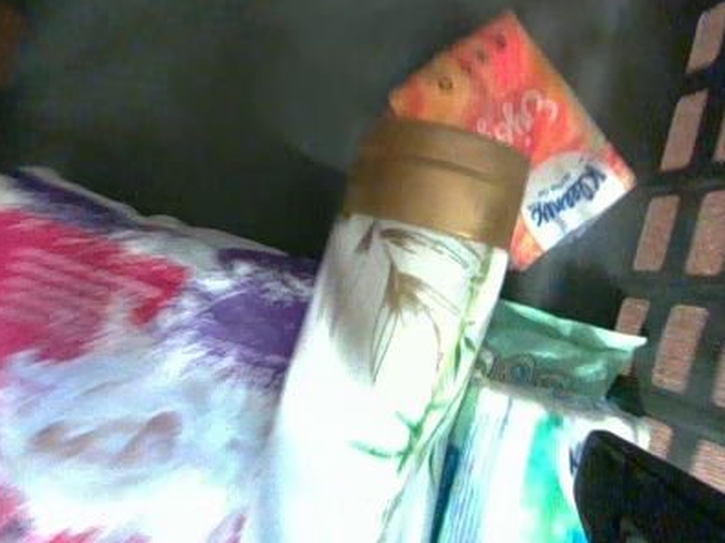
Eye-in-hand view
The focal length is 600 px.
Input: Under 10 cm from the camera, the surface at (125, 175)?
Output: No
Input: Quick one: the surface at (718, 294) or the surface at (263, 61), which is farther out from the camera?
Output: The surface at (263, 61)
Input: How far is the surface at (342, 26) from me, looking through this camera? A rough figure will do.
Output: 22 cm
Input: Report the depth value at the surface at (112, 17). A rough figure will do.
Output: 20 cm
Input: Let me check the distance from the surface at (125, 175) to the surface at (718, 294). A rough figure will do.
Output: 19 cm
